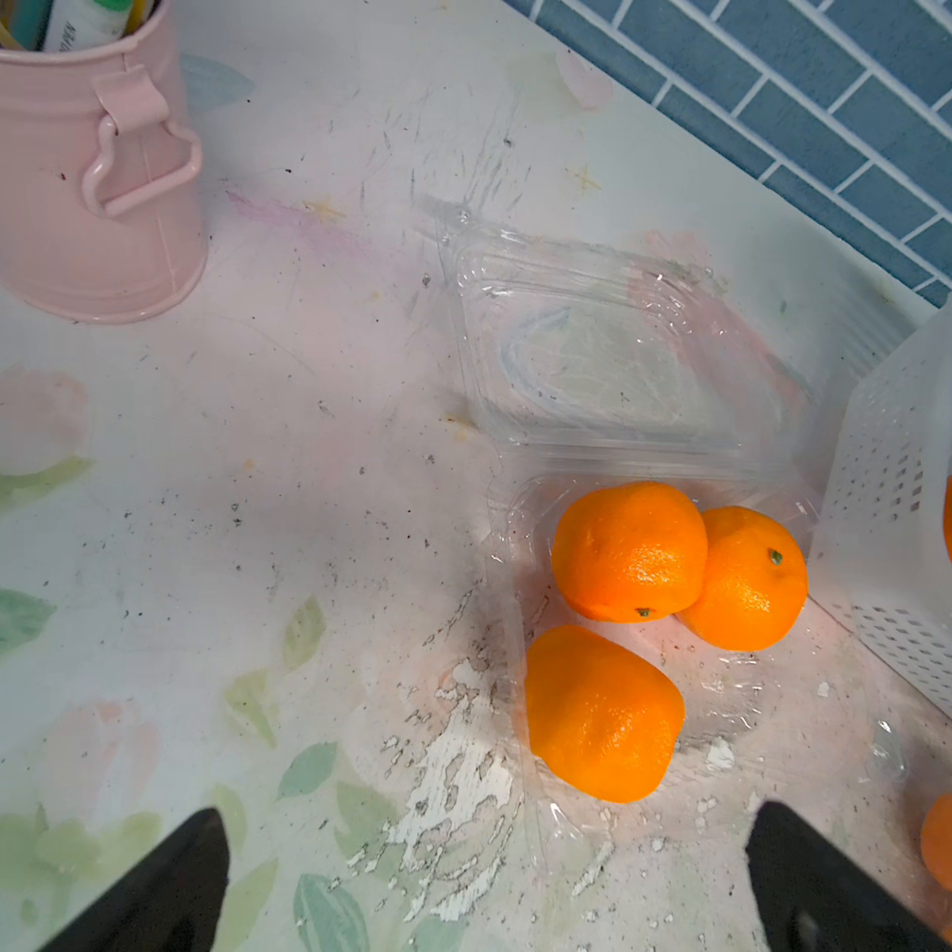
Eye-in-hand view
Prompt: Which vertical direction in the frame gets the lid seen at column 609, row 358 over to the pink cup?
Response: up

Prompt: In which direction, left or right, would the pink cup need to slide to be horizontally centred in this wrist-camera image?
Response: right

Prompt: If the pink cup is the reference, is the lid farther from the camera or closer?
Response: farther

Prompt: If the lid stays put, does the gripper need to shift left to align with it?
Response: no

